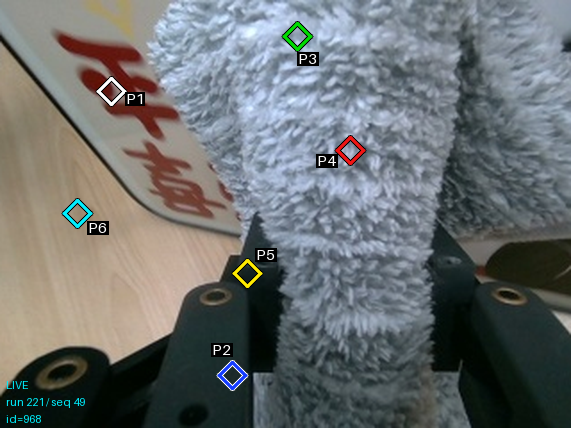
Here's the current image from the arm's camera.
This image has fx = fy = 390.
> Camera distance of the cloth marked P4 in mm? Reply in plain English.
Along the camera's viewing axis, the cloth marked P4 is 67 mm out.
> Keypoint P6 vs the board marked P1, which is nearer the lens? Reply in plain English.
Between keypoint P6 and the board marked P1, the lens is nearest to the board marked P1.
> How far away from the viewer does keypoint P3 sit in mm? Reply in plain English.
The distance between the camera and keypoint P3 comes out to 67 mm.
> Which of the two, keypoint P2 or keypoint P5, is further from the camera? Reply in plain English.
Comparing keypoint P5 and keypoint P2, the more distant object is keypoint P5.
